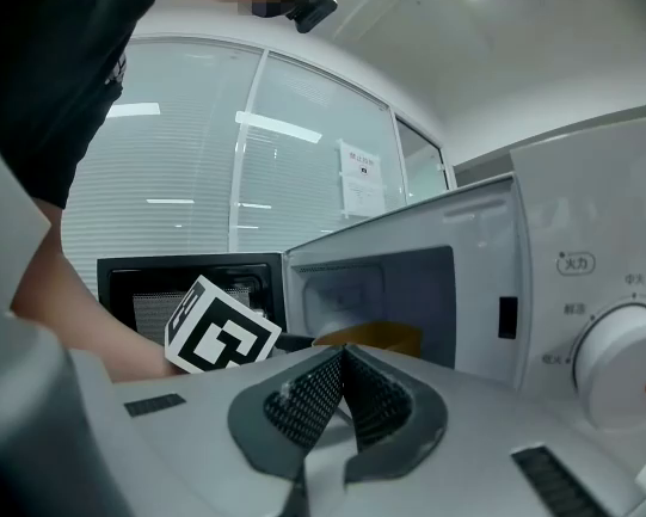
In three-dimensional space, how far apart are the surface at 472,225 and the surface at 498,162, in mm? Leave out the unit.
2943
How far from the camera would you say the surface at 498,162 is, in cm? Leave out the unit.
156.2
